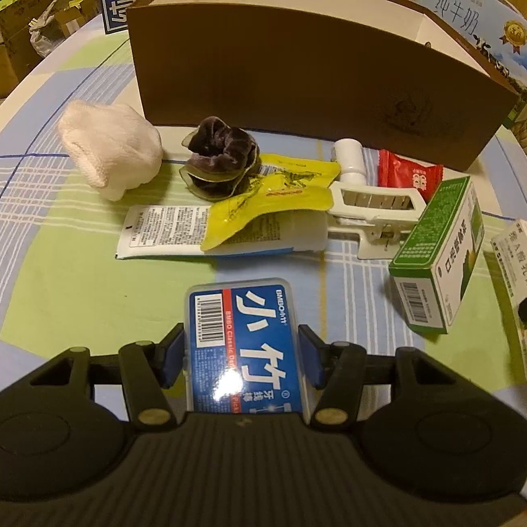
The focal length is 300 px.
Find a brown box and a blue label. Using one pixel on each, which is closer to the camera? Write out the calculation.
Brown box: pixel (255, 66), depth ≈ 19.5 cm
Blue label: pixel (243, 359), depth ≈ 12.6 cm
Comparison: 12.6 < 19.5
Closer to the camera: blue label
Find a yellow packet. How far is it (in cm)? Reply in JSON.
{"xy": [286, 183], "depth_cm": 18.2}
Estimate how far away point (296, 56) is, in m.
0.18
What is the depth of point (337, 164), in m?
0.21
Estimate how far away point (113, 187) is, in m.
0.17
